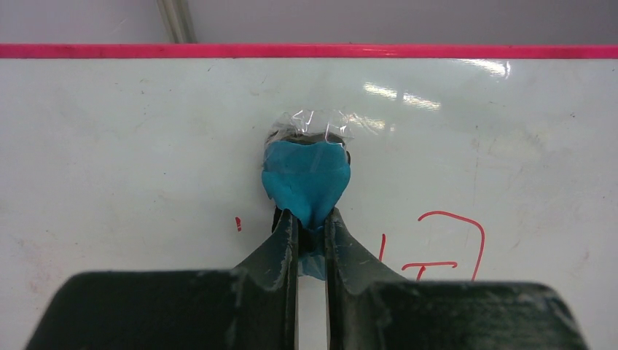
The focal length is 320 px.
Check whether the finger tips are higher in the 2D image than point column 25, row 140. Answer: no
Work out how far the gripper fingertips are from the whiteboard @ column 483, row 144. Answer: approximately 0.092 metres
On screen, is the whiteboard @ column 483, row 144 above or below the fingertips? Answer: above
